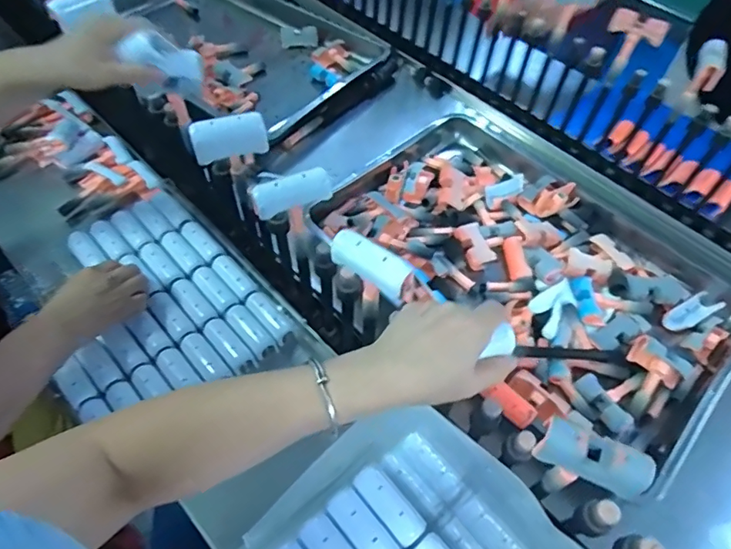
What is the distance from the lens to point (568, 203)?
80.3 cm

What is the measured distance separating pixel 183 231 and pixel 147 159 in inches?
7.42

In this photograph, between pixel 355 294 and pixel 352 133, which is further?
pixel 352 133

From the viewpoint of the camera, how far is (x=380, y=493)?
1.484ft

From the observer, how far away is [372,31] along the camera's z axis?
1.169m

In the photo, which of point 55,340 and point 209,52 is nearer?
point 55,340

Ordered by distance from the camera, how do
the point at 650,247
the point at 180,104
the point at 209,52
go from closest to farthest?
the point at 180,104
the point at 650,247
the point at 209,52

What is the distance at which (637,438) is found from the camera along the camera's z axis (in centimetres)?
60.5

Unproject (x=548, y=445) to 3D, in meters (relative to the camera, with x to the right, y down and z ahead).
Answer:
(0.133, 0.123, 0.357)

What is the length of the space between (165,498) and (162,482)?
0.050ft

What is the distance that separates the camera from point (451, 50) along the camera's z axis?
101.0cm

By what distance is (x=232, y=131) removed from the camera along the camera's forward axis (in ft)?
1.744

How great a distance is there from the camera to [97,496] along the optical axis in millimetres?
321

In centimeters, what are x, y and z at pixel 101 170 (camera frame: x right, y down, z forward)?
(-41.8, -16.5, 80.3)

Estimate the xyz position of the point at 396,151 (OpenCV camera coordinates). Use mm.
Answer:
(53, -209, 846)

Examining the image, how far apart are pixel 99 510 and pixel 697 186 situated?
94.0cm

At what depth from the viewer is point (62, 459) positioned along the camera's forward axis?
12.37 inches

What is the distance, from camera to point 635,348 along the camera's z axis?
0.634 m

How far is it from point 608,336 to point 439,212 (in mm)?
316

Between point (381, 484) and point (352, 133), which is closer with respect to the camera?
point (381, 484)

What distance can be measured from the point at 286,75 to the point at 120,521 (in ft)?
2.997

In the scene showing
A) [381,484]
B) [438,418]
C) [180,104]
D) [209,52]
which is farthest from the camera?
[209,52]

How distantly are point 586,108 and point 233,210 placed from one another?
2.084 feet
